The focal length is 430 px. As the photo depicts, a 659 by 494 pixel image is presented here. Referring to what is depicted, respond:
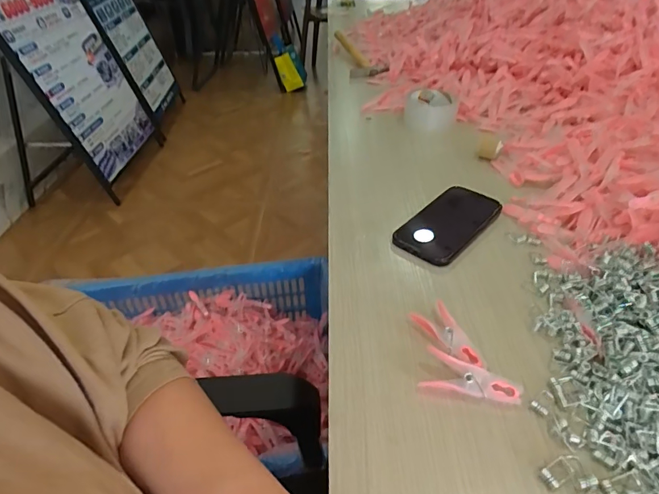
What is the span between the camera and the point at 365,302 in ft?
1.466

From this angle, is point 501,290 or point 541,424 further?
point 501,290

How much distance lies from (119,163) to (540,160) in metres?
1.642

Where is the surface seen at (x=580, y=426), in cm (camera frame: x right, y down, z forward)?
(19.3, 13.7, 32.9)

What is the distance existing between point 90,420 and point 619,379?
0.383 meters

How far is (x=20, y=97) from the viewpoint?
1.636 m

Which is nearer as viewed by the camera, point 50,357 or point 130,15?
point 50,357

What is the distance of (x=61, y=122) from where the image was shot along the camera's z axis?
5.334ft

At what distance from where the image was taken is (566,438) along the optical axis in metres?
0.319

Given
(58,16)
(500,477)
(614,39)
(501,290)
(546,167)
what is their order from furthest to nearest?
(58,16) → (614,39) → (546,167) → (501,290) → (500,477)

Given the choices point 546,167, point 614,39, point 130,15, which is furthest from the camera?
point 130,15

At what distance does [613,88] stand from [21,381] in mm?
949

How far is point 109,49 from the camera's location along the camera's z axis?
5.963 ft

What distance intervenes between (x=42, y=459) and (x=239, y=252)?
4.803 ft

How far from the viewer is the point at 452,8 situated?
109.7 centimetres

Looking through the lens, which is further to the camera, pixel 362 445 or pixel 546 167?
pixel 546 167

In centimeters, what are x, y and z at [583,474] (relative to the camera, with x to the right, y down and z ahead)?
(17.9, 16.0, 30.2)

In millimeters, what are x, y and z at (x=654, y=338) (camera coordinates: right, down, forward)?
(275, 78, 361)

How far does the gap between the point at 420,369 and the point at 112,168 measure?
1.694 metres

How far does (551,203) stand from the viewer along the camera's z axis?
55.0cm

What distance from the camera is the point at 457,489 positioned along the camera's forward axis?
302mm

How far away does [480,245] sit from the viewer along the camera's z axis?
510 mm

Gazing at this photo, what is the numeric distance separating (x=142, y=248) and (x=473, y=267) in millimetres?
1560
